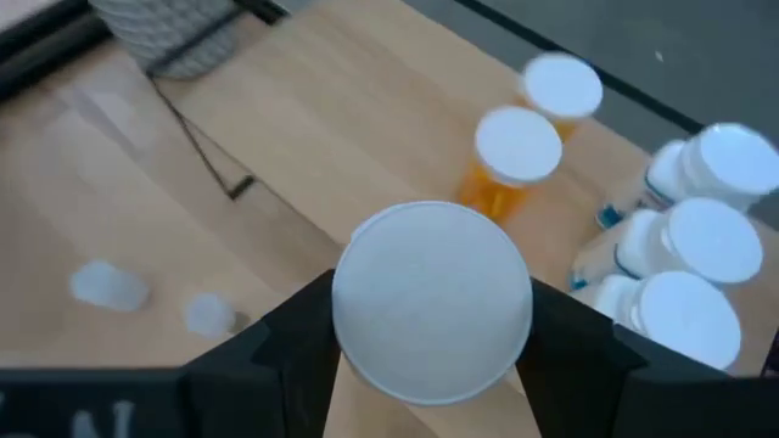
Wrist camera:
[request] Are my fingertips within 5 inches of the white-capped bottle at x=721, y=166? Reply YES or NO.
[reply] NO.
[request] Is the round white cap at x=561, y=85 to the gripper's left or to its right?
[reply] Right.
[request] How much more must the gripper move forward for its fingers to be level with the round white cap at x=561, y=85? Roughly is fine.
[reply] 5 inches.
